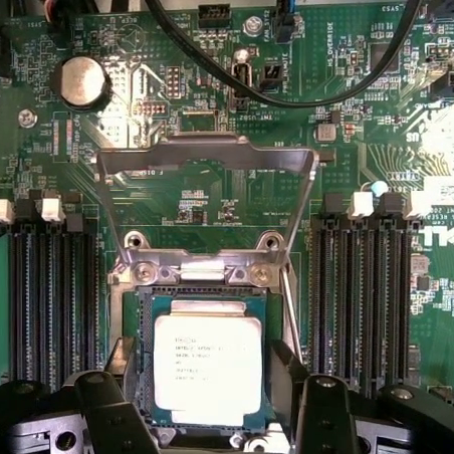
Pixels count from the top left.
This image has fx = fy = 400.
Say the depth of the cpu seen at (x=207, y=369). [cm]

15.5

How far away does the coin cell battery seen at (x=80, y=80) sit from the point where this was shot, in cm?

16.1

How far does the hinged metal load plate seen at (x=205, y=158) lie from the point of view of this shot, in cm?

10.4

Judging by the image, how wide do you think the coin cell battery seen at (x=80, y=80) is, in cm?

2.5

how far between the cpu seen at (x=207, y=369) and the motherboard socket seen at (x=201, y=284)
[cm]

3.3

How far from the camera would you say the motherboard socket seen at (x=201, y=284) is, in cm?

15.9

